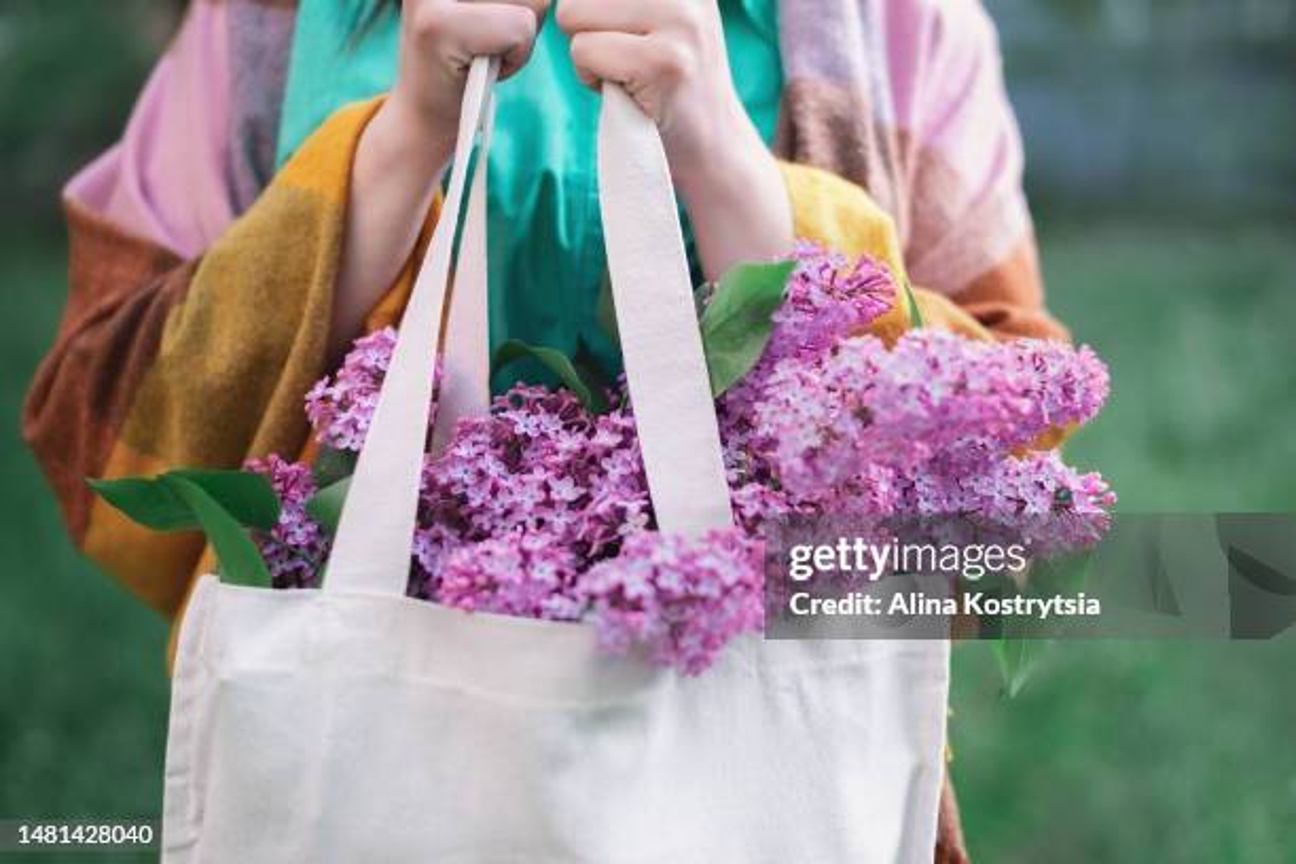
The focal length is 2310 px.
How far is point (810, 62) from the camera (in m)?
1.35
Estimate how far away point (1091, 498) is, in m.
1.11
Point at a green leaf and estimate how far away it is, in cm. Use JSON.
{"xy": [178, 511], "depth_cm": 111.9}
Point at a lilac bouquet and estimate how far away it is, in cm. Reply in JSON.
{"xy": [782, 460], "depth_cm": 101.9}
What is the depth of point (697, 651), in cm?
100.6
